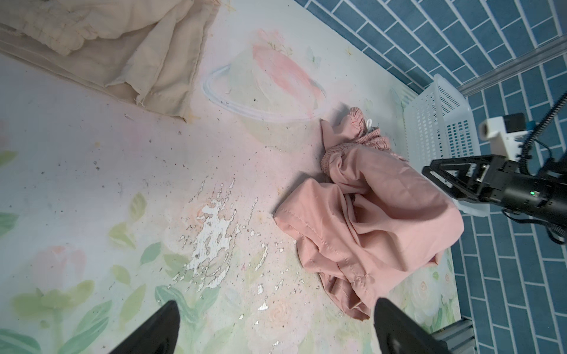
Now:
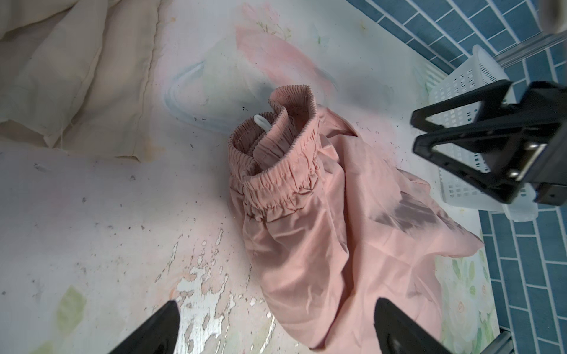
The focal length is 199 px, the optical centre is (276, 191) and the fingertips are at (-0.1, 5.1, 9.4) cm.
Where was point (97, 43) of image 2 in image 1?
[167, 46]
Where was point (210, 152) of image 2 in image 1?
[230, 125]
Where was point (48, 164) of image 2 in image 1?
[132, 115]
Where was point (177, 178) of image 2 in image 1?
[207, 138]
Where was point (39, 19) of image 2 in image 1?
[139, 28]
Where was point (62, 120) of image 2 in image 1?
[148, 88]
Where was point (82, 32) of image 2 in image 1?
[161, 38]
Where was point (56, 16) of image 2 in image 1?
[147, 27]
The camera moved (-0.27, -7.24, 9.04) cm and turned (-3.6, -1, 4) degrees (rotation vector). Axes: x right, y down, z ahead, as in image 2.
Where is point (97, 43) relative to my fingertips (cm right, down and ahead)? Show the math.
Same point in image 1: (167, 46)
Lens distortion: small
Without the rotation = (167, 46) rotated by (3.6, 1, -4) degrees = (156, 36)
Shift in x = 156 − 97 = 59 px
Pixels from centre = 156 − 276 = -120 px
Depth = (focal length × move right − pixels from centre × move ahead) ÷ shift = (199 × (-0.27) − (-120) × 9.04) ÷ 59 = (-53.73 − (-1084.8)) ÷ 59 = 1031.07 ÷ 59 = 17.5 cm
Right of the camera ≈ -15.7 cm
Down from the camera ≈ -12.3 cm
From the fingertips = (right, down, depth) − fingertips = (-15.7, -12.3, 17.5) − (-0.1, 5.1, 9.4) = (-15.6, -17.4, 8.1) cm
If I closed now, would that point be between the fingertips? no
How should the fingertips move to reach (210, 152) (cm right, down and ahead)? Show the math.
Same point in image 1: (230, 125)
Lens distortion: small, but non-square pixels can throw off triangulation
Depth by eye ≈ 22.2 cm
Right of the camera ≈ -7.4 cm
Down from the camera ≈ -4.1 cm
From the fingertips = (right, down, depth) − fingertips = (-7.4, -4.1, 22.2) − (-0.1, 5.1, 9.4) = (-7.3, -9.2, 12.8) cm
If I closed now, would that point be between the fingertips? no
